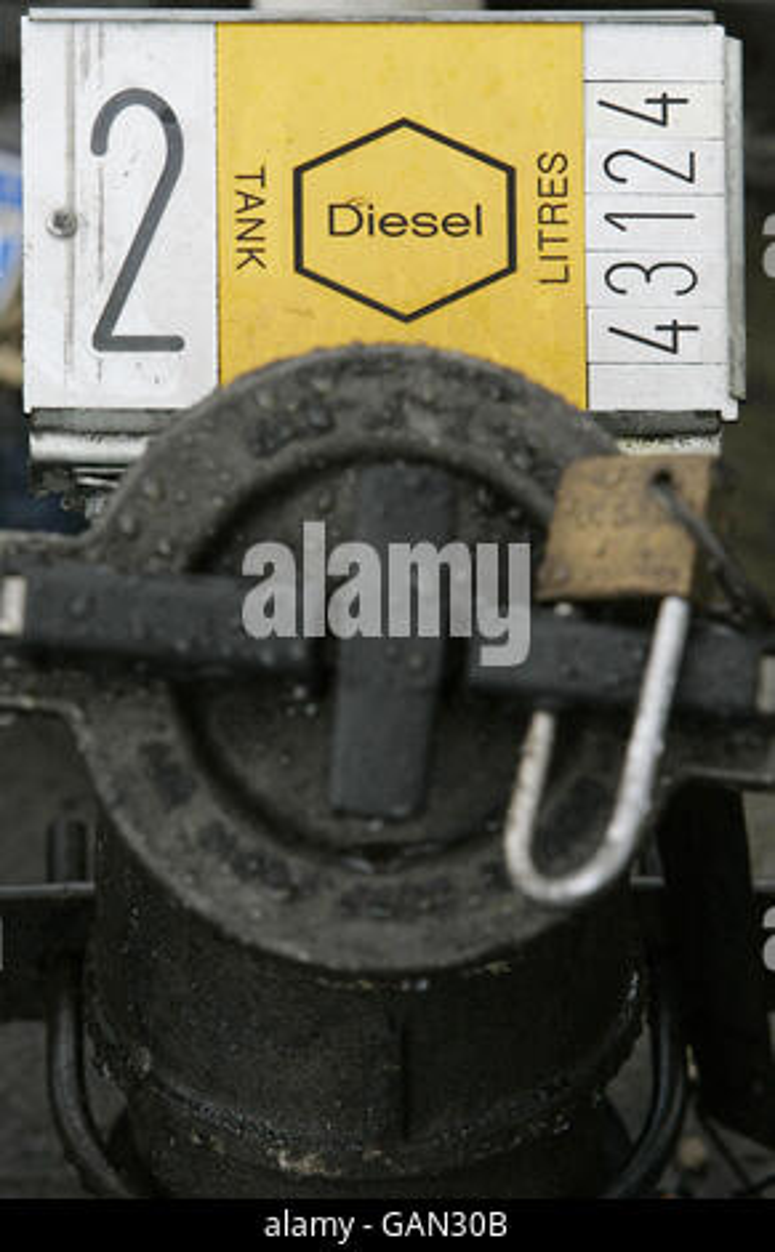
The depth of the brass padlock shackle is 39.7 cm.
The estimated distance from the padlock @ <613, 568> to the digit panel @ <656, 219> is 16.8 cm.
Comparing the digit panel @ <656, 219> with the padlock, the nearer to the camera is the padlock.
The distance from the camera to the yellow diesel label comes out to 53.7 cm.
Given the spot at <278, 558> and the spot at <483, 201>, the farther one from the lens is the spot at <483, 201>.
From where the picture was taken, the spot at <475, 219> is about 53.9 cm away.
The vector from the brass padlock shackle @ <627, 787> to the yellow diesel label @ <403, 193> has a length of 20.2 cm.
The spot at <318, 448> sits 43.2 cm from the camera.
